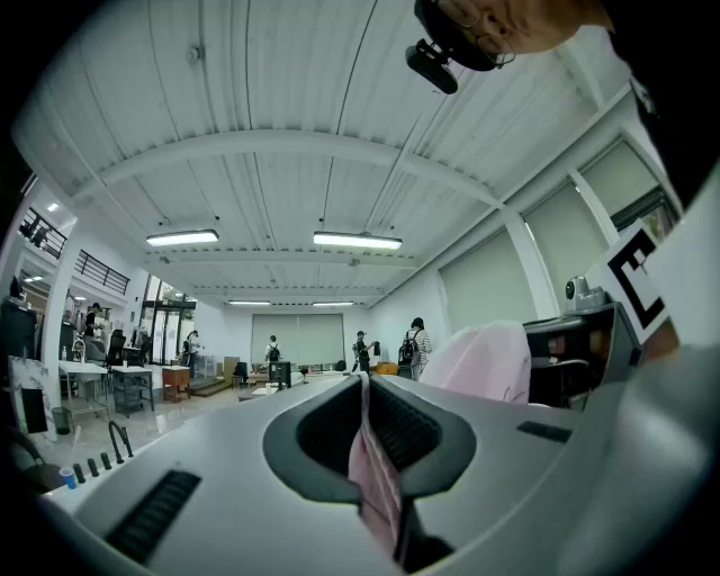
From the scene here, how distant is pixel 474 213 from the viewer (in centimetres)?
199.2

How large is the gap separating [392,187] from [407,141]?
68.9cm

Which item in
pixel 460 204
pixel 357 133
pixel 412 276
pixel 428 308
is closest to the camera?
pixel 357 133

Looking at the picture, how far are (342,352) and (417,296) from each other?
2906 mm

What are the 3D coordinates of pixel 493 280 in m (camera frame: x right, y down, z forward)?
(1.841, -0.143, 2.078)

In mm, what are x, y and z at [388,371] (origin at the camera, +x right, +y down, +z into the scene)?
(597, 1907, 3765)

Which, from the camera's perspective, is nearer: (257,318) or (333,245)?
(333,245)

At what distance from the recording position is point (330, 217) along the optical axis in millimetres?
2112

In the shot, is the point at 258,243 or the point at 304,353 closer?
the point at 258,243

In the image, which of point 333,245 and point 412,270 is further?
point 412,270

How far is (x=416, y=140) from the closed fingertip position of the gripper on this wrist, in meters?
1.86

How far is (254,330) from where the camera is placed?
450.7 cm

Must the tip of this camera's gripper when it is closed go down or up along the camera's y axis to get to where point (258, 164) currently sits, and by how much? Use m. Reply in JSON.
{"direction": "up", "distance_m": 1.263}

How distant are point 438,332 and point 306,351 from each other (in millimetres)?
3682

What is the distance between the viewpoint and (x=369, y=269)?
3.73m

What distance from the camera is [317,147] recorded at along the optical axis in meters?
1.06

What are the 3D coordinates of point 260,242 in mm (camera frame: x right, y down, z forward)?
(-1604, -756, 2379)

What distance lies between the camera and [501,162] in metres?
1.31

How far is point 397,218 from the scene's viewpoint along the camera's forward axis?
7.355ft

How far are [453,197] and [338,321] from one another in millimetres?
4455

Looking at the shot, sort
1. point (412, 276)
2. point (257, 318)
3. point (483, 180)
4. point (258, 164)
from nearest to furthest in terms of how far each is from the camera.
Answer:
point (258, 164) < point (483, 180) < point (412, 276) < point (257, 318)

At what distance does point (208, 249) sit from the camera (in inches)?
89.13

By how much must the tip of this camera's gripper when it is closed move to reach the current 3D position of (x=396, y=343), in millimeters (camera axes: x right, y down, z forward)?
(866, 1340, 4220)

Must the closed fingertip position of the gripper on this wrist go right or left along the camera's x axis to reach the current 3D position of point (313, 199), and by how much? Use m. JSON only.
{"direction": "left", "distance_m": 0.585}

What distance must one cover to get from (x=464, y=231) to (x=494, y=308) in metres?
1.20

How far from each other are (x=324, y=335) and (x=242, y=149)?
4.79 meters

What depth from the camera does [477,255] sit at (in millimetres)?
2329
